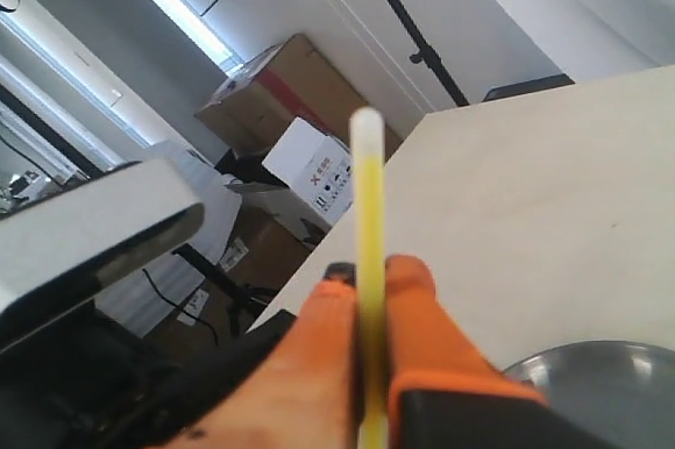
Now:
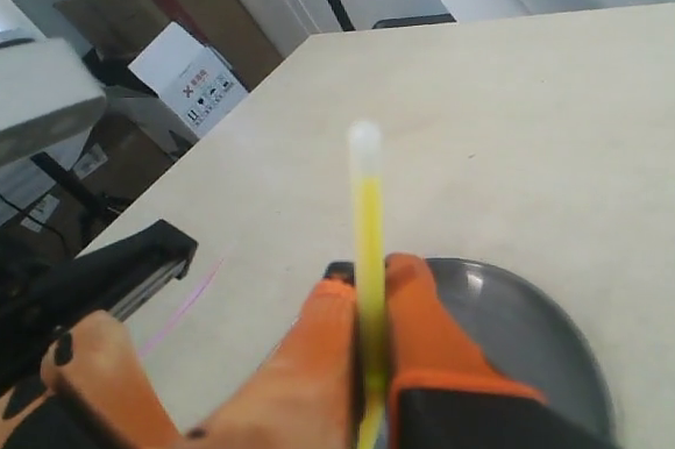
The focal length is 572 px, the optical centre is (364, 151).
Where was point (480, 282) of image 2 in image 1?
[648, 366]
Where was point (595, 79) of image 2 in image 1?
out of view
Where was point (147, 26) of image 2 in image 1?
[275, 124]
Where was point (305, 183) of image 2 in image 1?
[438, 264]
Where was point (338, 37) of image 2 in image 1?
[452, 113]
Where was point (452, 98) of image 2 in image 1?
[582, 164]
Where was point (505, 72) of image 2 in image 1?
[639, 131]
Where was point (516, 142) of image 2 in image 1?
[663, 205]
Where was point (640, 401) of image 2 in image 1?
out of view
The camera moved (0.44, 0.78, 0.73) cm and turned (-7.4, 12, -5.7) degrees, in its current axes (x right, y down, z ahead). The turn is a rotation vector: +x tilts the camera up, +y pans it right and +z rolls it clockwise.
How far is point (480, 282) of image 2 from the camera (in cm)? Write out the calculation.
In image 1: (648, 366)
Lens distortion: small
Corrected for the turn = (648, 366) rotated by (7.4, -12, 5.7) degrees = (487, 291)
Parallax in y = 291 − 282 = 9 px, too small to triangulate
Depth by eye ≈ 39.5 cm
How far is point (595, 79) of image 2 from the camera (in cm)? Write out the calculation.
In image 1: out of view, so can't triangulate
Depth by eye ≈ 52.0 cm
